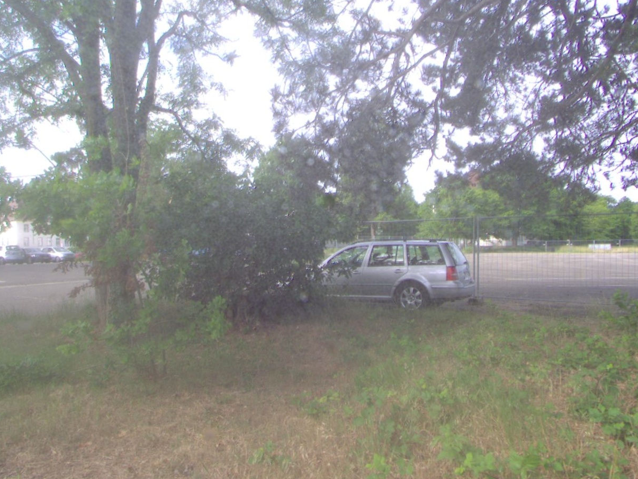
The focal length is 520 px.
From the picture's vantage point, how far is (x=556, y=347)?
587 centimetres

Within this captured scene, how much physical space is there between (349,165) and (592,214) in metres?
6.14

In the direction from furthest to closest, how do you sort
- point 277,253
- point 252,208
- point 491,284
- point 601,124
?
point 491,284, point 601,124, point 252,208, point 277,253

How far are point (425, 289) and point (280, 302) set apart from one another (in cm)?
323

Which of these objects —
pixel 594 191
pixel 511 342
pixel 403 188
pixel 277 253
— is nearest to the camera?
pixel 511 342

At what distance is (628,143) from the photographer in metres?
10.8

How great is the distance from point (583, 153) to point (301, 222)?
647 cm

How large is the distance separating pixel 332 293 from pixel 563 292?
30.6ft

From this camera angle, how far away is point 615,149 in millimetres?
11120

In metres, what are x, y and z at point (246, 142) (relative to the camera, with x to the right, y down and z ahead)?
(-1.56, -2.00, 11.13)

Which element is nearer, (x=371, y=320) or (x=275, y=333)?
(x=275, y=333)

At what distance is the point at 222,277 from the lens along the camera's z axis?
8.26 m

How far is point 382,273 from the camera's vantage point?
35.3ft

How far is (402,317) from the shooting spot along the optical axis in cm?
922

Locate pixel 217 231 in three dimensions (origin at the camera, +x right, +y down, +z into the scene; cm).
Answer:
(-153, -12, 778)

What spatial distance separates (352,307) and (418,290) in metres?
1.94

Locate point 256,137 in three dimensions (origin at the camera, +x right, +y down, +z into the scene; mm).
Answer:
(-1326, -2057, 10887)

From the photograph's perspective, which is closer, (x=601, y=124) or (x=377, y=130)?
(x=377, y=130)

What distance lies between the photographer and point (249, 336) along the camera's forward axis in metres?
7.60

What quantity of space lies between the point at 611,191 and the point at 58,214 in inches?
447

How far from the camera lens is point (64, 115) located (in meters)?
5.18

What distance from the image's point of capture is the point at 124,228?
437 cm
